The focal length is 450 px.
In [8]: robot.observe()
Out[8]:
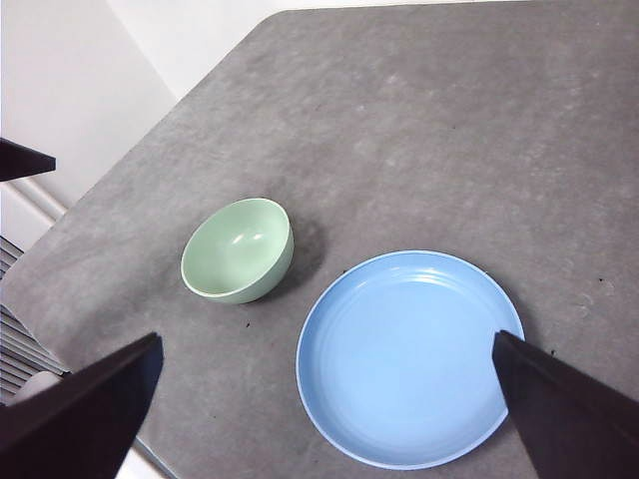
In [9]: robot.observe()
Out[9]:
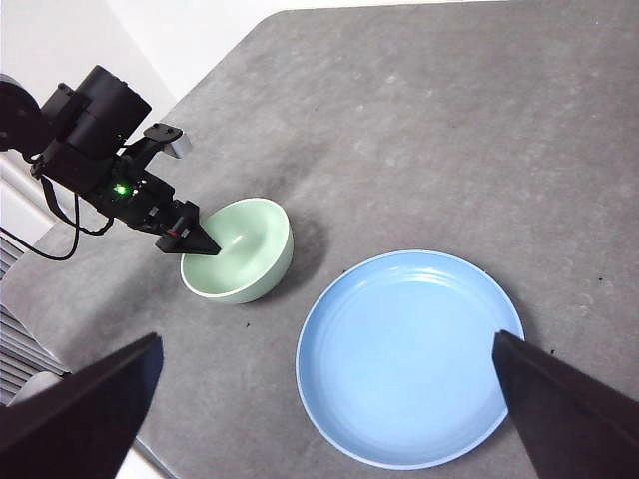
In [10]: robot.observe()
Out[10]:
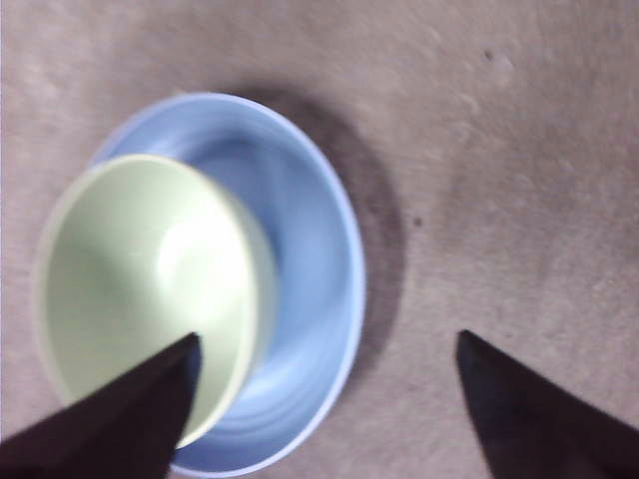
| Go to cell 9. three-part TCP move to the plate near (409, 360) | Right by 7.3cm, down by 17.5cm, forward by 22.9cm. |
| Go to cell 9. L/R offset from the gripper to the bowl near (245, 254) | Left by 10.2cm. |
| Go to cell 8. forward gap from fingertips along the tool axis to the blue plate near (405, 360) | 23.3cm. |
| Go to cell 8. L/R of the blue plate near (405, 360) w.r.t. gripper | Right. |
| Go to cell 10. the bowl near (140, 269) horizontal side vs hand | Left. |
